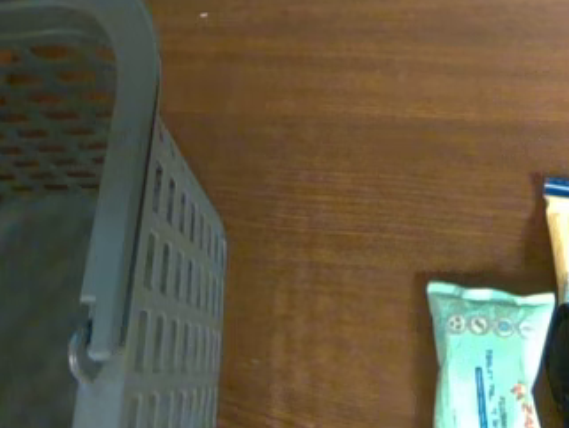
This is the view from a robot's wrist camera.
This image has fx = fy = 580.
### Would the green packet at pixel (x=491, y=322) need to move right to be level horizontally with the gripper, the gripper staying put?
nope

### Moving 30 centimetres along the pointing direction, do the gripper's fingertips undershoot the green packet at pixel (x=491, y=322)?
nope

